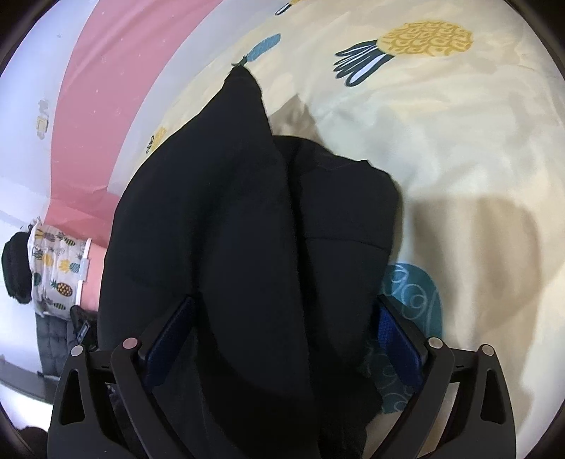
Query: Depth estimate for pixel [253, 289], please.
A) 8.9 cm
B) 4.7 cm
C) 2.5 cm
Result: A
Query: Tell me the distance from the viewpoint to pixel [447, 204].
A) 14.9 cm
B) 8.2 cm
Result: B
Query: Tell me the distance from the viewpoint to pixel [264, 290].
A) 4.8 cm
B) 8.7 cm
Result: B
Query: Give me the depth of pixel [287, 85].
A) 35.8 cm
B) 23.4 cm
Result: B
